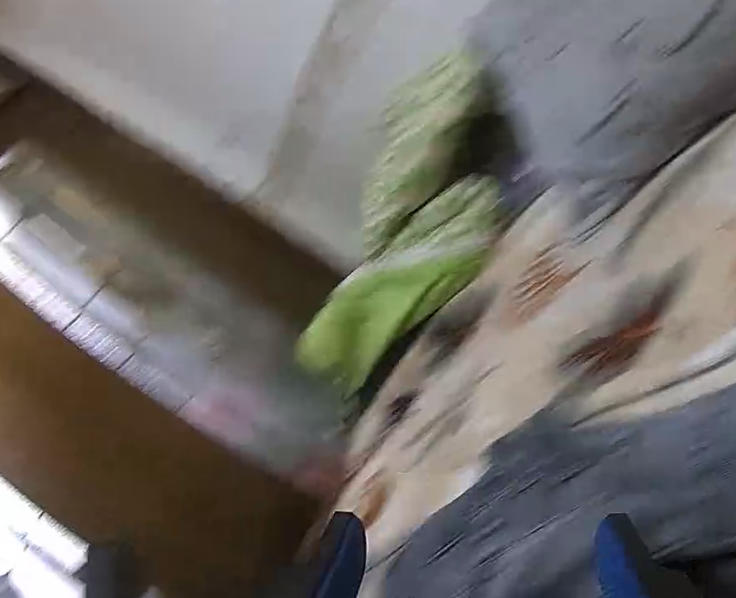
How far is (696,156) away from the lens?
39.1 cm

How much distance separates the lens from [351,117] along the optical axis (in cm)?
119.0

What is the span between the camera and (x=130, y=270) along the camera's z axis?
49.43 inches

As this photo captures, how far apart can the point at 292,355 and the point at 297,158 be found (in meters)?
0.54

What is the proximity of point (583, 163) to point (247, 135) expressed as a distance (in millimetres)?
1120

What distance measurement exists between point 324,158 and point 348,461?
850mm

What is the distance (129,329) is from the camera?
3.891 feet

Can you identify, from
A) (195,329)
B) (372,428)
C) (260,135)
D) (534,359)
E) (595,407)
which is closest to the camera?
(595,407)

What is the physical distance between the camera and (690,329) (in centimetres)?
26.6

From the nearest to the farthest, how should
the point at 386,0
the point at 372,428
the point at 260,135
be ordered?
the point at 372,428 < the point at 386,0 < the point at 260,135

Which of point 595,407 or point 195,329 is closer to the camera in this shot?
point 595,407

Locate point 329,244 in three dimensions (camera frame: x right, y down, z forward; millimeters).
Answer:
(-114, -157, 1466)

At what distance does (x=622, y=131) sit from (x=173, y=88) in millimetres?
1353

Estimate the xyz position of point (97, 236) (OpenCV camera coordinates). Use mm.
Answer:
(-755, -199, 1266)

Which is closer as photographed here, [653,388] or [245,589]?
[653,388]

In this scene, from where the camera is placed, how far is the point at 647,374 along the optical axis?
27.4cm

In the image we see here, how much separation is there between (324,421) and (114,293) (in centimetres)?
65.1

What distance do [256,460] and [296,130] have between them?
83.6cm

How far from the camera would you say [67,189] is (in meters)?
1.29

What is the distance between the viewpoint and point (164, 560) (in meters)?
0.95

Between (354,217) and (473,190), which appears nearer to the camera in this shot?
(473,190)

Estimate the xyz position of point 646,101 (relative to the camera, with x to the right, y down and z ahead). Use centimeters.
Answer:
(24.7, -20.0, 40.4)

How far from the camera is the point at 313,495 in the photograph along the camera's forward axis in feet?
3.75
